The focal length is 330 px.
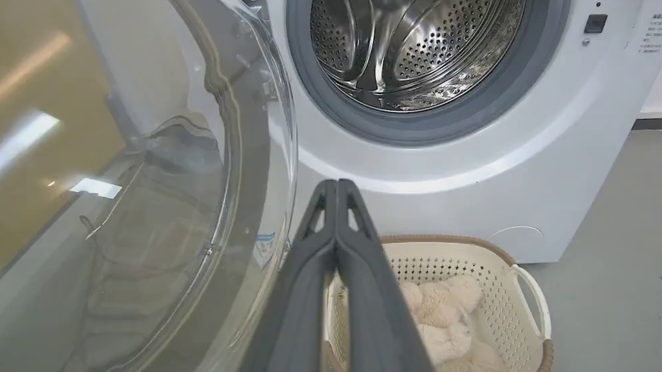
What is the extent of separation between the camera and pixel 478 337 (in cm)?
56.0

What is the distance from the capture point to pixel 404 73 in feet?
2.63

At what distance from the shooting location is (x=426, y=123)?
489 millimetres

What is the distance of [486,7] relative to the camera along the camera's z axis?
0.68m

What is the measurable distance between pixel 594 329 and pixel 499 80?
1.603 ft

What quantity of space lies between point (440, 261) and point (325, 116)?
334 millimetres

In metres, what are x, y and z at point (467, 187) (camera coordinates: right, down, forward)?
(0.222, 0.003, 0.523)

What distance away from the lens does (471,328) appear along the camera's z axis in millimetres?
503

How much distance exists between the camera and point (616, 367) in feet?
1.69

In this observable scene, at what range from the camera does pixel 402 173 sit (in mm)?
533

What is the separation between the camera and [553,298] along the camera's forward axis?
2.030ft

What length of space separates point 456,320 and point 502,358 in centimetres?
10.4

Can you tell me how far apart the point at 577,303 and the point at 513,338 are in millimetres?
231

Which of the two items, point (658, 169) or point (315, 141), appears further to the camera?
point (658, 169)

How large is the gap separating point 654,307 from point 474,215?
0.41 metres

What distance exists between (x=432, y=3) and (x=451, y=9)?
44 mm

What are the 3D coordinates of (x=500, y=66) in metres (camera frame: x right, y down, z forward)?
(0.242, -0.171, 0.447)

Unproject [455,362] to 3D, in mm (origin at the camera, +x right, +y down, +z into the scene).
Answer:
(181, 258, 477)

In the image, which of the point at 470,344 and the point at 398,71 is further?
the point at 398,71

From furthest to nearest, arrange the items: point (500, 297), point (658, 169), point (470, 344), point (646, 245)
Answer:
point (658, 169) > point (646, 245) > point (500, 297) > point (470, 344)

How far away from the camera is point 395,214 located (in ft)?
1.86

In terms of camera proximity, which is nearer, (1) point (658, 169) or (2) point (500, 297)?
(2) point (500, 297)

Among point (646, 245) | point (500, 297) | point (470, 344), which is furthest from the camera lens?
point (646, 245)
